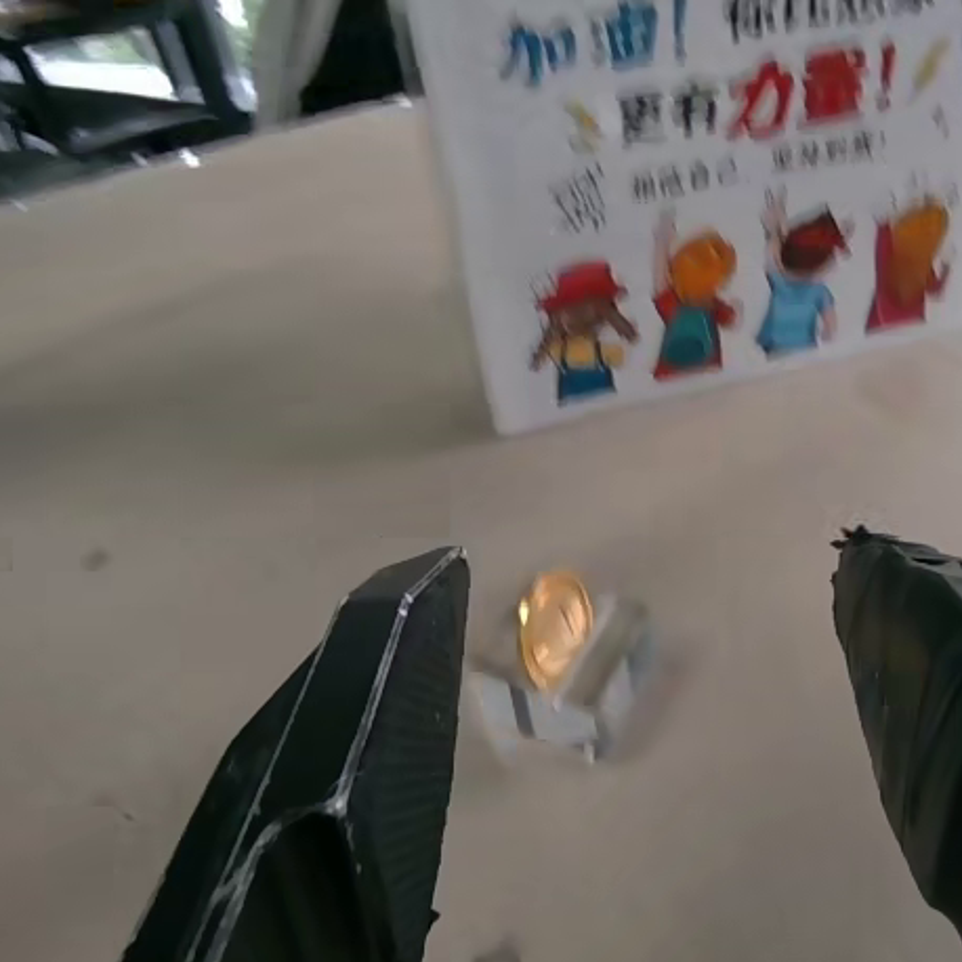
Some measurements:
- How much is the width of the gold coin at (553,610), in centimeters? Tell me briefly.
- Around 1.5 cm, I'd say.
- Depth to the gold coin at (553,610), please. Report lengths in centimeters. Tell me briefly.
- Around 17.2 cm.
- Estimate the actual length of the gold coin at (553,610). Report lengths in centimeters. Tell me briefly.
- Estimated 2.4 cm.
